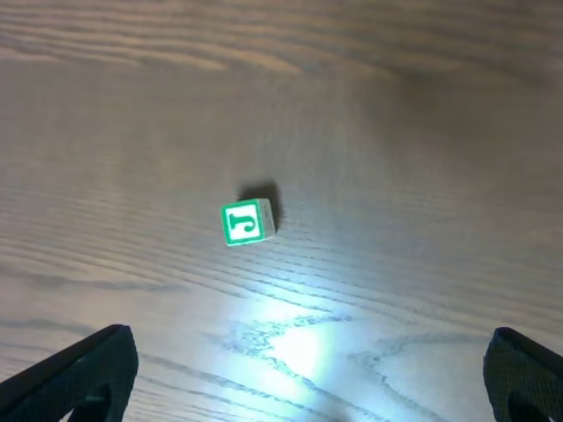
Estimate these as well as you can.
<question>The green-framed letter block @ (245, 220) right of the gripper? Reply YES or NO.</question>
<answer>NO</answer>
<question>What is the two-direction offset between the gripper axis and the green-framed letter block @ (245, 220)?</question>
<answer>left 4.2 cm and down 5.1 cm</answer>
